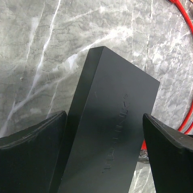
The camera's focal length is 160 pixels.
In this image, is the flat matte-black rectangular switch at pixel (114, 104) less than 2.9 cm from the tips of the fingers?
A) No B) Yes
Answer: B
